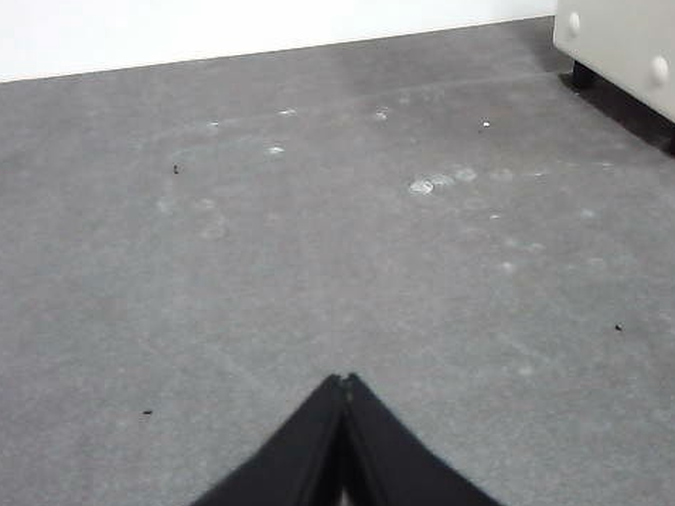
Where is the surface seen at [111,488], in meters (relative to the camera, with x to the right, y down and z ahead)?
(-0.088, 0.092, 0.249)

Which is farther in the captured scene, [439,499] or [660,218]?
[660,218]

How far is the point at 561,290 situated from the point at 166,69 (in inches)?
20.07

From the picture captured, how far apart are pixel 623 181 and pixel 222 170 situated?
0.910ft

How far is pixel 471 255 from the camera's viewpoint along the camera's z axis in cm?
36.3

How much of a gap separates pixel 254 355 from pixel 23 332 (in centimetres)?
12.5

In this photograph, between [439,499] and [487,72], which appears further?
[487,72]

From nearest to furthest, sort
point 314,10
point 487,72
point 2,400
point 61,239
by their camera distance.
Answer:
point 2,400, point 61,239, point 487,72, point 314,10

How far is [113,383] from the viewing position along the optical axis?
0.30 metres

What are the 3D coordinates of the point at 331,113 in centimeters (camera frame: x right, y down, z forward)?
(-0.5, -12.0, 55.5)

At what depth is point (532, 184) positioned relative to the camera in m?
0.43

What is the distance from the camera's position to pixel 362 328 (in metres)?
0.32

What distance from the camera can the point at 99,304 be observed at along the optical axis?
13.75 inches

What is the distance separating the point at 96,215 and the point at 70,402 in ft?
0.57

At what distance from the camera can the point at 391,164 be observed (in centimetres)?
46.6

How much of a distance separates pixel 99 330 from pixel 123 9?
45.7cm

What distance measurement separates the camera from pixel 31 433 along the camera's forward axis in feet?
0.90

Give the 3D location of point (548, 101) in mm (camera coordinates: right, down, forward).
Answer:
(176, -127, 540)

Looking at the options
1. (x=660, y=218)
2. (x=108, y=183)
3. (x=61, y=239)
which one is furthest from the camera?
(x=108, y=183)

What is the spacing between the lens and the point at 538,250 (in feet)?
1.19

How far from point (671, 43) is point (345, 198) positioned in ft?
0.75

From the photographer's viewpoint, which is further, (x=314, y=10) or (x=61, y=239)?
(x=314, y=10)

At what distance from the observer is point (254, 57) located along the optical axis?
703 millimetres
